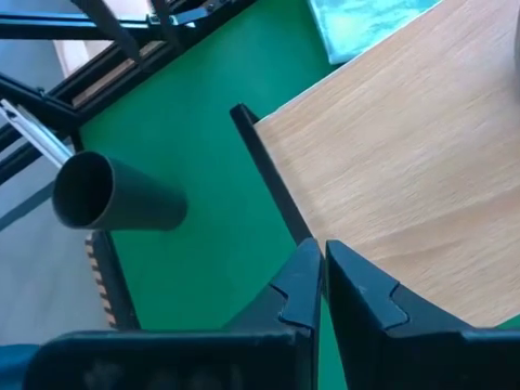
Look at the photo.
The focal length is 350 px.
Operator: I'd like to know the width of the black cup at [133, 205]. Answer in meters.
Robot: 0.069 meters.
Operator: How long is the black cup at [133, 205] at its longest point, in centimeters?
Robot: 13.8 centimeters.
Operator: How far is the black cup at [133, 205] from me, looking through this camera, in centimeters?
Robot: 36.1 centimeters.
